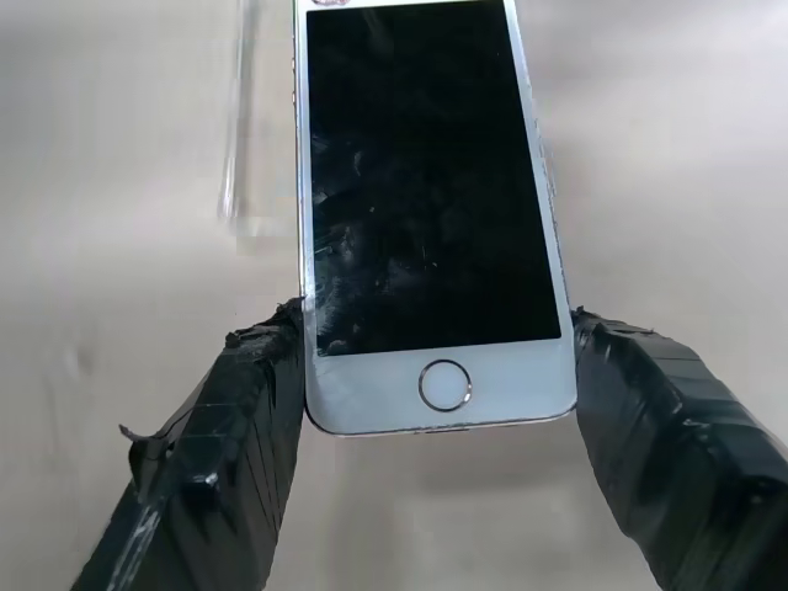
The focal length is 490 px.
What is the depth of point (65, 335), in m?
0.14
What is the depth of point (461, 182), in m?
0.10
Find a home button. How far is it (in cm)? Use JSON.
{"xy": [445, 381], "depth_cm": 9.3}
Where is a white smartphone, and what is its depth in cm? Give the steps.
Pixel: (438, 326)
Edge pixels: (300, 219), (551, 206)
Span in the image = sqrt((551 - 300)**2 + (219 - 206)**2) = 251 px
True span ~ 5.4 cm
Depth = focal length * true span / span in the image = 490 * 5.4 / 251 = 10.5 cm
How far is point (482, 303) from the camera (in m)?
0.10
